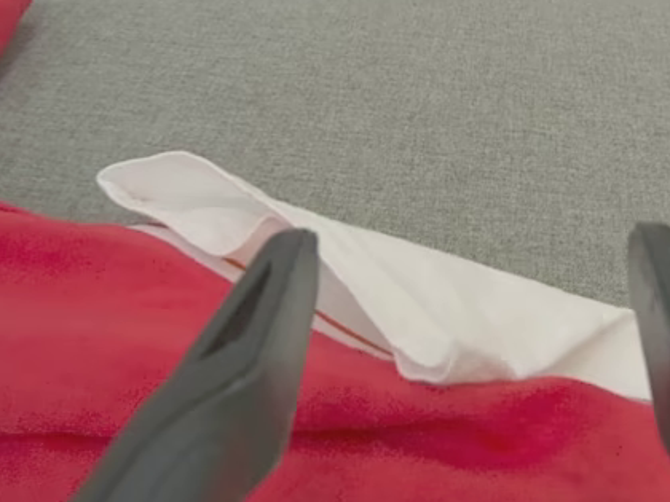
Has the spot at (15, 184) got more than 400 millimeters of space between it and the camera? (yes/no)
no
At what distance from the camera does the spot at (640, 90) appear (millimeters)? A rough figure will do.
303 millimeters
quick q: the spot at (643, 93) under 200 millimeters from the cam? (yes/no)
no
